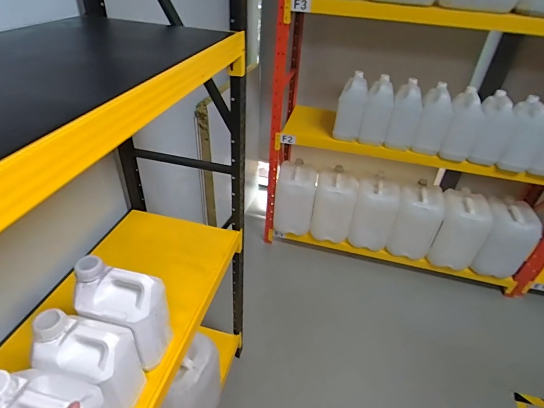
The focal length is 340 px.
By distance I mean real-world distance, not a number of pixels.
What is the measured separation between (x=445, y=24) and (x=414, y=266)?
130.5 cm

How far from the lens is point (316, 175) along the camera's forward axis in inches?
81.18

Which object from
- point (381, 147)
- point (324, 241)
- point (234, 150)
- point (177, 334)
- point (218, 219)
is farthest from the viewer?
point (324, 241)

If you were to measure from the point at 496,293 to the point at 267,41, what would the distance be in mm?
2025

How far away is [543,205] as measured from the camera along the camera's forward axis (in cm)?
179.4

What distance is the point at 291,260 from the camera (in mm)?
2460

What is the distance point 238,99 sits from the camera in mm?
869

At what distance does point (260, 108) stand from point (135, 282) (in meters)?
1.86

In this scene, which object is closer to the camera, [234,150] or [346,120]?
[234,150]

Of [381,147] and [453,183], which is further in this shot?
[453,183]

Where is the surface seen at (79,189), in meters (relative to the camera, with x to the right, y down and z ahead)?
(-0.617, -0.048, 1.097)

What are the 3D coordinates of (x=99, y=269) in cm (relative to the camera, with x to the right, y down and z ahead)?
(-32.7, 12.4, 64.9)

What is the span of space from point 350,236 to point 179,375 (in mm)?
1402

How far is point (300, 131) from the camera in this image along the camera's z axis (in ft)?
6.17

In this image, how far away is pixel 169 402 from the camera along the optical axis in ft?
2.98

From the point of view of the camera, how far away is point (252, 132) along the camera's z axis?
2.44 m

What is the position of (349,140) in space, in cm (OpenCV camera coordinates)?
(39.1, -31.7, 172.6)

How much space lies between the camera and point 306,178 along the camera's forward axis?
6.661 ft

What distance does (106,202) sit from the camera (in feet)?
3.80

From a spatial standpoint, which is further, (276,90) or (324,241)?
(324,241)

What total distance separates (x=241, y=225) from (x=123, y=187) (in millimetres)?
427

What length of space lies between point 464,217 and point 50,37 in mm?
1864

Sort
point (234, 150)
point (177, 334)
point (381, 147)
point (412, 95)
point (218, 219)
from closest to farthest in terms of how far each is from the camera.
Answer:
point (177, 334), point (234, 150), point (412, 95), point (381, 147), point (218, 219)
